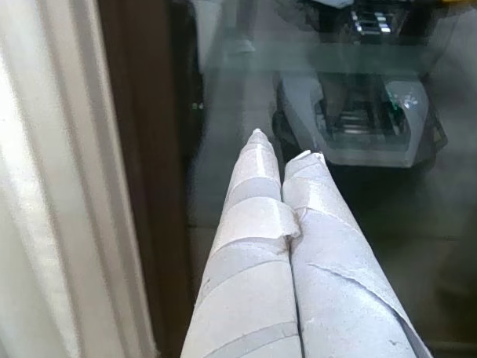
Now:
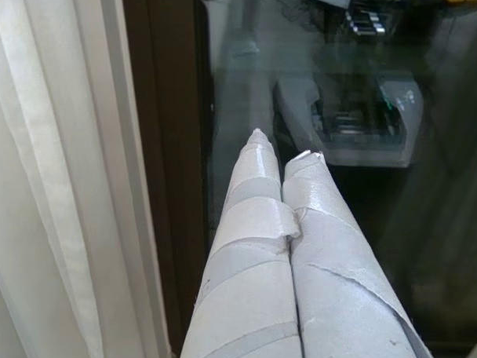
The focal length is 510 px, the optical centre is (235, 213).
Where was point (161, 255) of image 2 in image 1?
[148, 253]
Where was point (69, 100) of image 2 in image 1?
[43, 96]
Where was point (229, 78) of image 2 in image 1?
[222, 77]
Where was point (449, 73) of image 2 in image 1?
[443, 74]
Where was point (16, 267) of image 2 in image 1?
out of view
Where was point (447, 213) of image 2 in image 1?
[440, 217]
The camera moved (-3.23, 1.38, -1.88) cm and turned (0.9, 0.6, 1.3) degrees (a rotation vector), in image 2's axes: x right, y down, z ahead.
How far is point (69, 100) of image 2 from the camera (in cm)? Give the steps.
Same point in image 1: (43, 96)
Lens distortion: small
Corrected for the turn = (43, 96) rotated by (-0.9, -0.6, -1.3) degrees = (35, 108)
Shift in x = 35 - 69 = -34 px
Pixels from centre = 35 - 235 = -200 px
Depth = (focal length * move right - pixels from centre * move ahead) / shift = (510 * (-3.23) - (-200) * (-1.88)) / (-34) = (-1647.3 - 376) / (-34) = -2023.3 / (-34) = 59.5 cm
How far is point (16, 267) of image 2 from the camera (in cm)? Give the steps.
Same point in image 1: out of view, so can't triangulate
Estimated depth: about 69.2 cm
